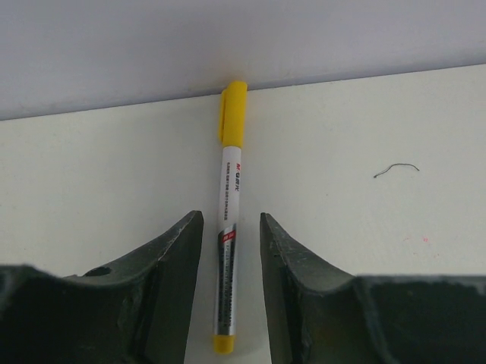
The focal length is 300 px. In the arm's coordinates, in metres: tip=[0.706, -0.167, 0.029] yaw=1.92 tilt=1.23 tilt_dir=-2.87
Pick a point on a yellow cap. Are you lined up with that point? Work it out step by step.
Yellow cap: at (233, 96)
Where the gripper would land, going straight down: (240, 225)
Gap right in the image ~ -0.007 m
Gap up in the image ~ 0.074 m
Image right, in the arm's axes = (cos(yaw), sin(yaw)) = (cos(1.92), sin(1.92)) = (-0.342, 0.940)
Image up, in the arm's axes = (-sin(yaw), cos(yaw)) = (-0.940, -0.342)
Move = gap right * image right + gap up * image up = -0.007 * (-0.342, 0.940) + 0.074 * (-0.940, -0.342) = (-0.067, -0.032) m
Target = tip + move = (0.706, -0.167) + (-0.067, -0.032) = (0.639, -0.199) m
Length of the move = sqrt((-0.067)**2 + (-0.032)**2) = 0.074 m
Lined up (within 0.02 m)? 0.074 >= 0.02, so no
